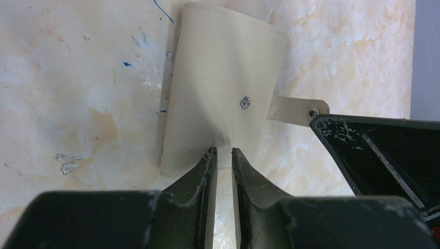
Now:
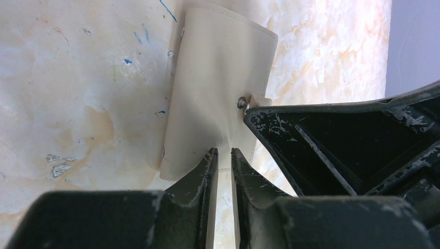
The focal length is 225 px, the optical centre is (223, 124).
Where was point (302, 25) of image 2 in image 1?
[309, 16]
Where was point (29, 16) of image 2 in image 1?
[34, 28]
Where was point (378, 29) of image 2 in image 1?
[401, 14]
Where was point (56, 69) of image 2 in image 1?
[60, 75]
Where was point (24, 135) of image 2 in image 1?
[35, 136]
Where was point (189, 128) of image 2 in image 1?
[189, 126]
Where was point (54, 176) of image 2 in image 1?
[64, 173]
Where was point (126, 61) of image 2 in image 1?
[126, 64]
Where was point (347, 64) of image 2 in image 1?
[363, 54]
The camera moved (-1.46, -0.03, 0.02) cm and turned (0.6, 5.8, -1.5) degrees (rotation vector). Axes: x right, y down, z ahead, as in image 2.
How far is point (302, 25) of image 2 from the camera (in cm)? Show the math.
Match in image 1: (309, 16)
Lens distortion: small
Corrected for the turn = (309, 16) rotated by (-0.6, -5.8, 1.5) degrees = (286, 24)
Disparity in x = 286 − 302 = -16 px
Pixels from centre = 286 − 223 = 63 px
Depth = (focal length × move right − pixels from centre × move ahead) ÷ disparity = (225 × (-1.46) − 63 × 0.02) ÷ (-16) = (-328.5 − 1.26) ÷ (-16) = -329.76 ÷ (-16) = 20.6 cm
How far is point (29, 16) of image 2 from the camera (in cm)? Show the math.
Match in image 1: (34, 28)
Lens distortion: small
Corrected for the turn = (34, 28) rotated by (-0.6, -5.8, 1.5) degrees = (-5, 16)
Disparity in x = -5 − 29 = -34 px
Pixels from centre = -5 − 223 = -228 px
Depth = (focal length × move right − pixels from centre × move ahead) ÷ disparity = (225 × (-1.46) − (-228) × 0.02) ÷ (-34) = (-328.5 − (-4.56)) ÷ (-34) = -323.94 ÷ (-34) = 9.5 cm
